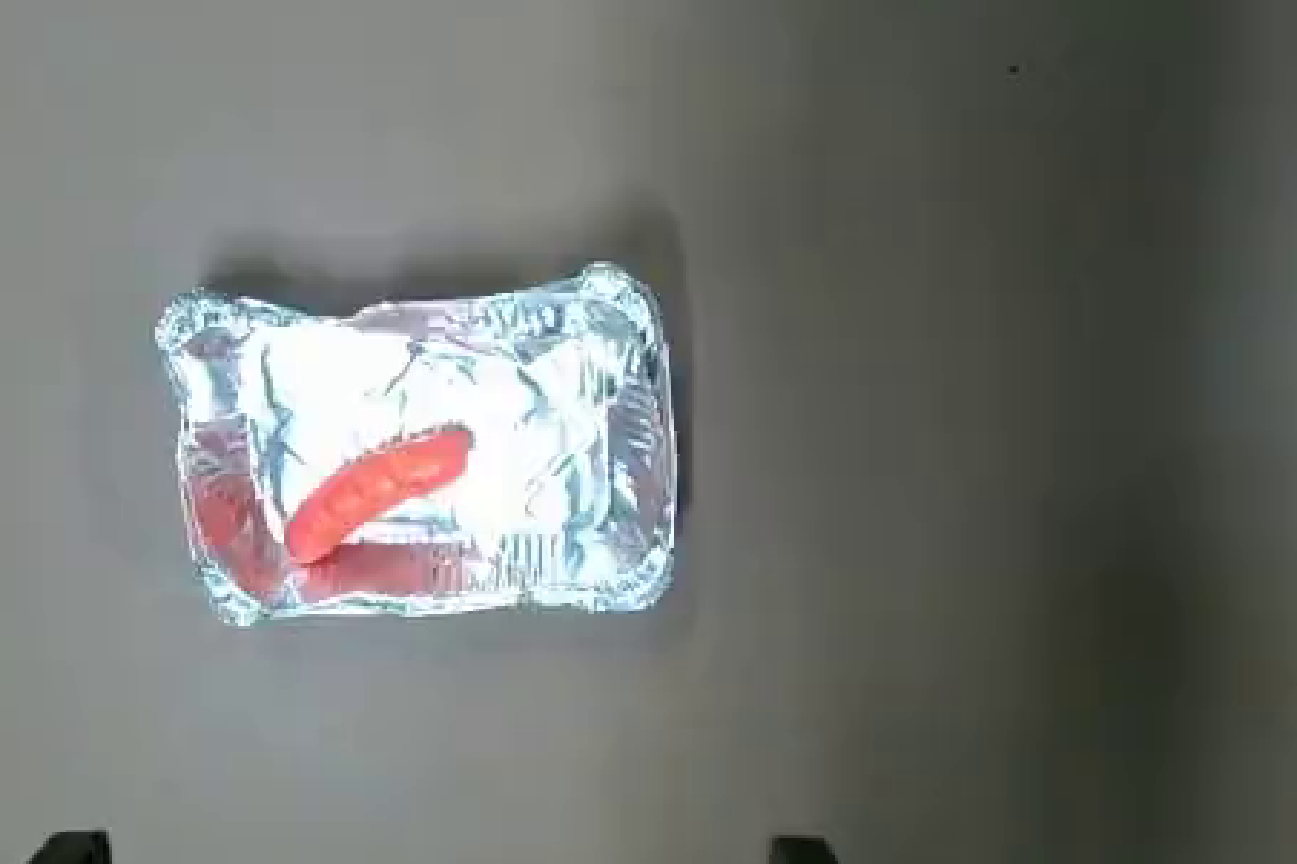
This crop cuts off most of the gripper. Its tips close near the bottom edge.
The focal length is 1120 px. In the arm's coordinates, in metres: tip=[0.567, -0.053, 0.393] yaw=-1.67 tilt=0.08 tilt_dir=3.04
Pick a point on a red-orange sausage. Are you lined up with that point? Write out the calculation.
Red-orange sausage: pixel (380, 495)
Going straight down, the gripper lands at: (503, 433)
Offset right in the picture: about -0.059 m
Offset up in the picture: about -0.028 m
Picture right, in the arm's axes = (cos(yaw), sin(yaw)) = (cos(-1.67), sin(-1.67)) = (-0.099, -0.995)
Picture up, in the arm's axes = (-sin(yaw), cos(yaw)) = (0.995, -0.099)
Move = offset right * picture right + offset up * picture up = -0.059 * (-0.099, -0.995) + (-0.028) * (0.995, -0.099) = (-0.022, 0.061) m
Target = tip + move = (0.567, -0.053) + (-0.022, 0.061) = (0.545, 0.008) m
Distance to move = sqrt((-0.022)^2 + 0.061^2) = 0.065 m
Lined up (within 0.02 m)? 0.065 >= 0.02, so no
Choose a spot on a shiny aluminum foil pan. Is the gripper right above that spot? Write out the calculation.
Shiny aluminum foil pan: pixel (604, 363)
Going straight down, the gripper lands at: (503, 433)
Offset right in the picture: about 0.047 m
Offset up in the picture: about 0.035 m
Picture right, in the arm's axes = (cos(yaw), sin(yaw)) = (cos(-1.67), sin(-1.67)) = (-0.099, -0.995)
Picture up, in the arm's axes = (-sin(yaw), cos(yaw)) = (0.995, -0.099)
Move = offset right * picture right + offset up * picture up = 0.047 * (-0.099, -0.995) + 0.035 * (0.995, -0.099) = (0.030, -0.050) m
Target = tip + move = (0.567, -0.053) + (0.030, -0.050) = (0.597, -0.103) m
Distance to move = sqrt(0.030^2 + (-0.050)^2) = 0.058 m
Lined up (within 0.02 m)? 0.058 >= 0.02, so no
